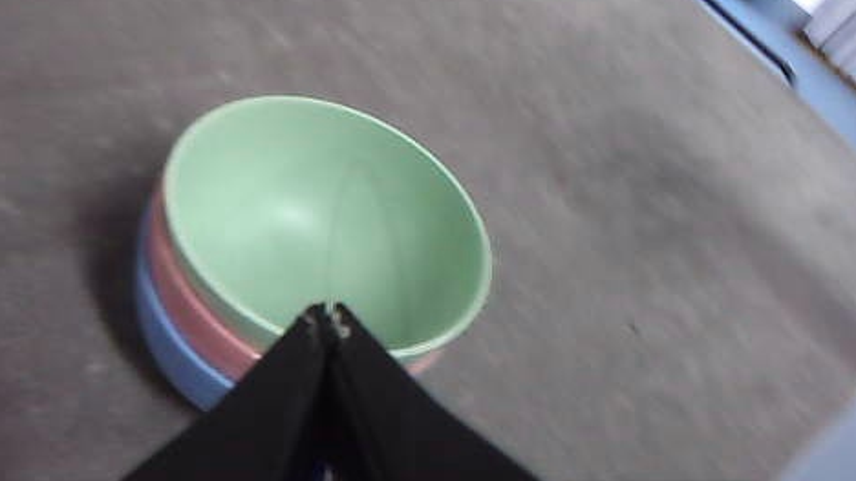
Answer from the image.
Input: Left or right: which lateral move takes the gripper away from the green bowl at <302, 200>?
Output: Right
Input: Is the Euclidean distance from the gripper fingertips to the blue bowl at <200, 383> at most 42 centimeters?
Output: Yes
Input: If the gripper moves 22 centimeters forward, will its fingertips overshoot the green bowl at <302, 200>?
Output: No
